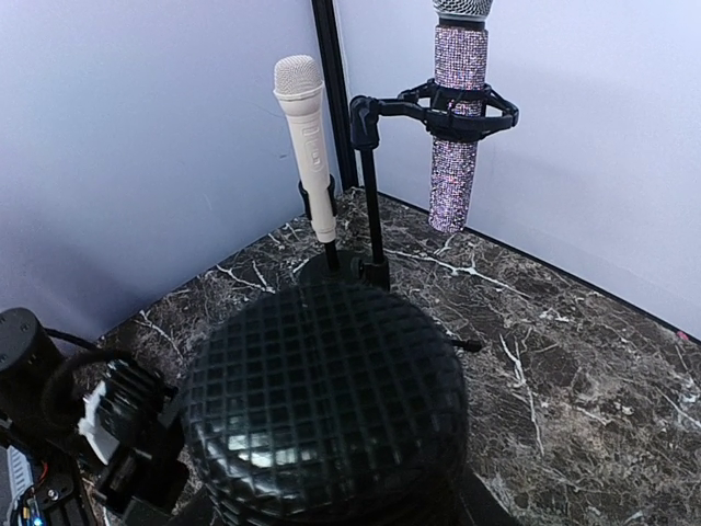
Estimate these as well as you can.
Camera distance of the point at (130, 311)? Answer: Maybe 24.6 inches.
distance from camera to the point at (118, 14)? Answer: Roughly 16.1 inches from the viewpoint.
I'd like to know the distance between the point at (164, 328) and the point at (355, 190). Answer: Just about 18.9 inches.
